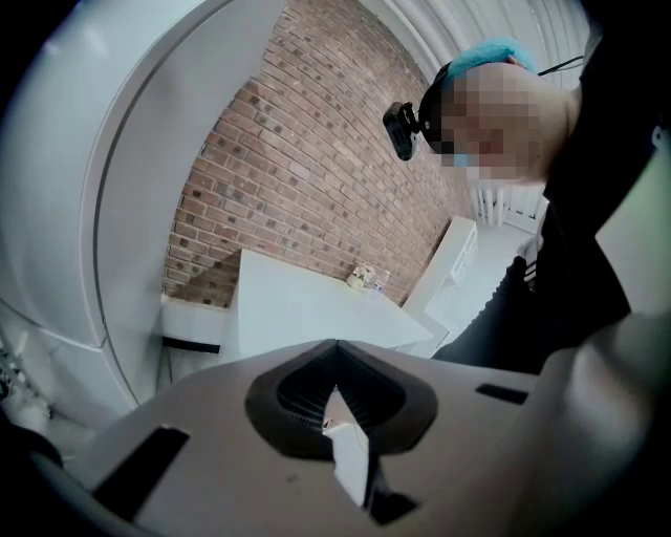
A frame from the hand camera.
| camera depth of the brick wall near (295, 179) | 665 millimeters |
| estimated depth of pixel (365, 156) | 775 millimeters |
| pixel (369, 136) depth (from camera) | 727 millimeters |
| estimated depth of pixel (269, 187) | 627 millimeters |
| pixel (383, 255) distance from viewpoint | 1213 millimeters |
